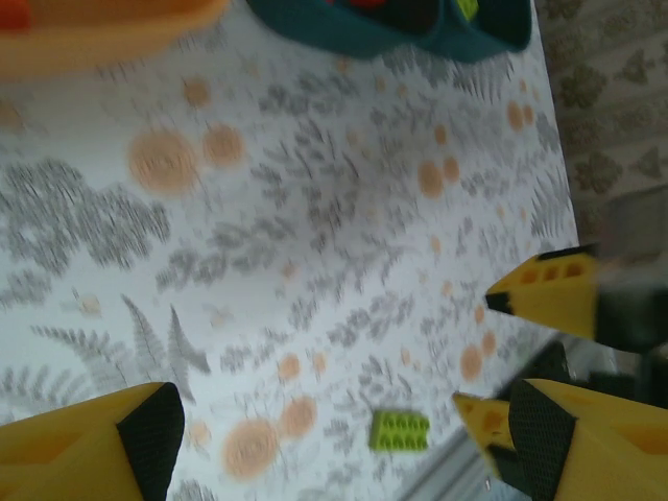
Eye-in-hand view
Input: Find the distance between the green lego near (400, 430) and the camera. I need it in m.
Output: 0.35 metres
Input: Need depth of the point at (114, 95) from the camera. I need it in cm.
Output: 23 centimetres
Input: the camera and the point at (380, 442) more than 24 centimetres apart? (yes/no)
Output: Yes
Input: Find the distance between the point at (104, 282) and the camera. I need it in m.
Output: 0.22 metres
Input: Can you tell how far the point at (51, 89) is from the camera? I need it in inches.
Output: 8 inches
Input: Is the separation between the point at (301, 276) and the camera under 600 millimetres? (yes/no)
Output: Yes
